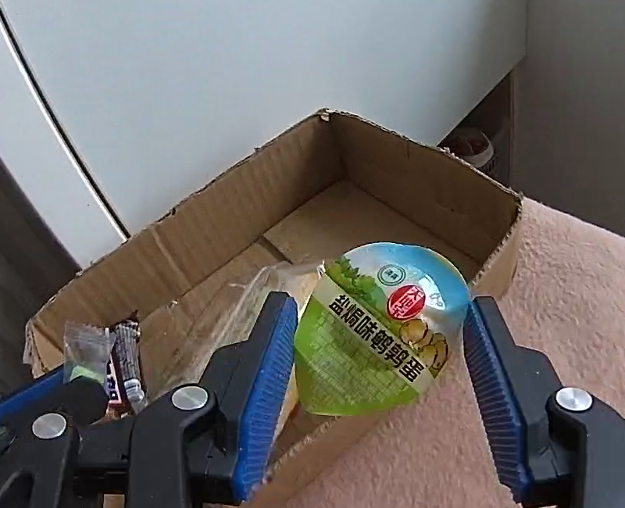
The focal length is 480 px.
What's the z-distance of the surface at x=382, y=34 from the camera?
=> About 414 millimeters
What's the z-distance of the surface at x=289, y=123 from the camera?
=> About 383 millimeters
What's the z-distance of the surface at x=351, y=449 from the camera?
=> About 231 millimeters
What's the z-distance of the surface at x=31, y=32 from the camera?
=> About 213 millimeters
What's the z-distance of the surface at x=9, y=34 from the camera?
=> About 205 millimeters
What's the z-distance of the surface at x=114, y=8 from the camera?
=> About 241 millimeters
